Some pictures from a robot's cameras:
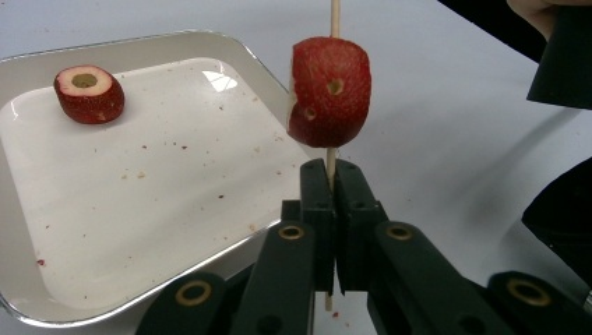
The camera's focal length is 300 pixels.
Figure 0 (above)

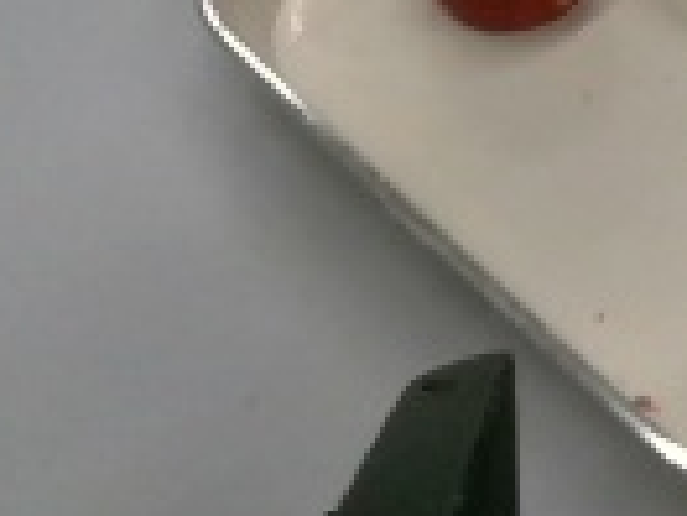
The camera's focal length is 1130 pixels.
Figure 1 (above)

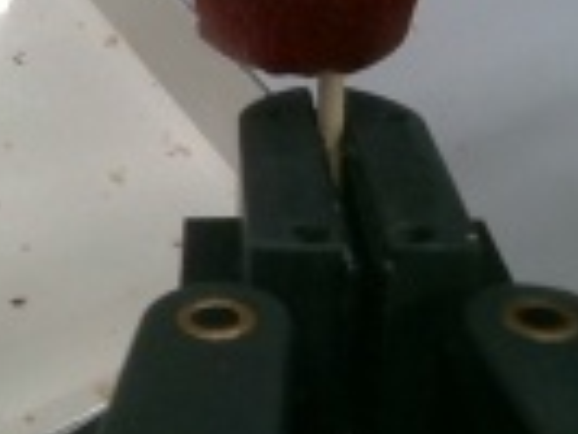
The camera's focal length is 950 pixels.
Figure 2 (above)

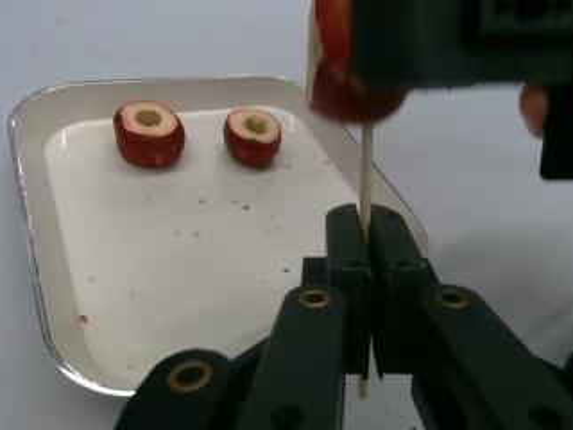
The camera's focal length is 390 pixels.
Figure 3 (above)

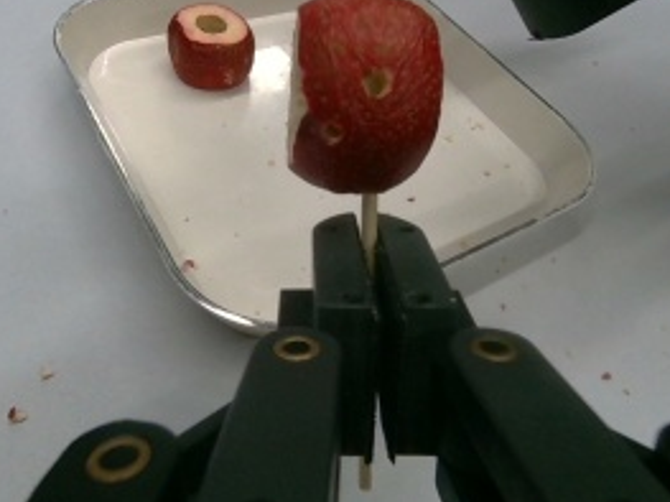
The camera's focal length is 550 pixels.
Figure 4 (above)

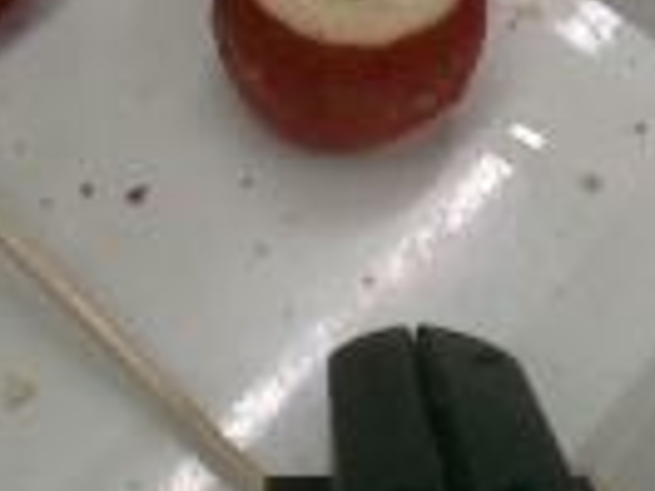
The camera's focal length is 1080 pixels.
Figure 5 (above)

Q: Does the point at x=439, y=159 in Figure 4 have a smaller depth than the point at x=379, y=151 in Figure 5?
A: No.
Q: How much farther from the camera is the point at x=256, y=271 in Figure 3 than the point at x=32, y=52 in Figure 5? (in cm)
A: 2.9 cm.
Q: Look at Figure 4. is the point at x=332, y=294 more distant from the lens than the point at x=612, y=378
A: No.
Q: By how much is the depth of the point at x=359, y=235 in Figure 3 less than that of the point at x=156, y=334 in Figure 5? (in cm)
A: 2.9 cm.
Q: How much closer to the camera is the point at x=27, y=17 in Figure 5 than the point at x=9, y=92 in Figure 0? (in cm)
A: 2.2 cm.
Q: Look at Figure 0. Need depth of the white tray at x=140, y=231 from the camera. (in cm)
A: 13.5 cm.
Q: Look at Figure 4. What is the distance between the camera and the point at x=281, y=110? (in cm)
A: 19.7 cm.
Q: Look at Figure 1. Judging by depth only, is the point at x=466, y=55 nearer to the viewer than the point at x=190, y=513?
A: No.
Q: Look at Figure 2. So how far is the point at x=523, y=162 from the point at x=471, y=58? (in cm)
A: 4.0 cm.
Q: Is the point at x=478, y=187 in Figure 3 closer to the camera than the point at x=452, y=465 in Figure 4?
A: No.
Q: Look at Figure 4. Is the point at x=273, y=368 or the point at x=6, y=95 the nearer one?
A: The point at x=273, y=368.
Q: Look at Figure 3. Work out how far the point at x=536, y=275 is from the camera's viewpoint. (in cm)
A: 20.1 cm.
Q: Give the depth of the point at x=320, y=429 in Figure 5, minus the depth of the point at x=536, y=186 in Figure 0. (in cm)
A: -10.3 cm.
